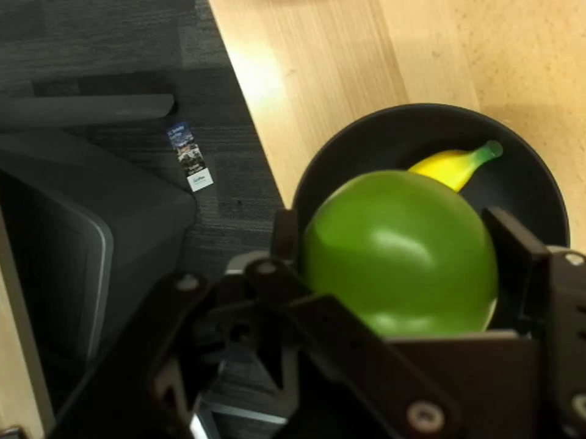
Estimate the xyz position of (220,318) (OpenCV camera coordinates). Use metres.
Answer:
(-0.017, 0.023, 0.105)

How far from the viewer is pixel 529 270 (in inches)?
4.61

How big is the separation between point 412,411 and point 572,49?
29.5cm

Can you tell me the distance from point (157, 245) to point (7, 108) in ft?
1.528

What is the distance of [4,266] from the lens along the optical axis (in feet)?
2.757

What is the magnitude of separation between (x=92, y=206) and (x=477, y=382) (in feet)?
3.709

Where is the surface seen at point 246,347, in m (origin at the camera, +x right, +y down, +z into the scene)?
(-0.011, 0.031, 0.109)

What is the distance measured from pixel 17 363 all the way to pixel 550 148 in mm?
930

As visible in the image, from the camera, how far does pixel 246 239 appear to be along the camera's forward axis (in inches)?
53.41

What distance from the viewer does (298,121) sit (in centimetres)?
36.9

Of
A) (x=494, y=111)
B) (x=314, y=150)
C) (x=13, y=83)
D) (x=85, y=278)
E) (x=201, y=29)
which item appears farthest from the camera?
(x=13, y=83)

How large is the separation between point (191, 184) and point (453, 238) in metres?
1.322

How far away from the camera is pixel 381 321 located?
12.6 cm

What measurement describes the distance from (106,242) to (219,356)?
102.5 centimetres

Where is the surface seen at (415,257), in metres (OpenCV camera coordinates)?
(0.034, 0.011, 0.123)

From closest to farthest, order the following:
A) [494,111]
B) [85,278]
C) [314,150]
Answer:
[494,111]
[314,150]
[85,278]

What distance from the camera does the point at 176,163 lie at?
1403 millimetres

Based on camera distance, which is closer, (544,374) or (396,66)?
(544,374)

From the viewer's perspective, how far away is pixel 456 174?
300 mm

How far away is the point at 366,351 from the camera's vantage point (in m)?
0.078

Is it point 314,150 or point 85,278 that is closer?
point 314,150

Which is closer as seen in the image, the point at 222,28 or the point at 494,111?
the point at 494,111

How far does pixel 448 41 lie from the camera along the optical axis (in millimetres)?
306
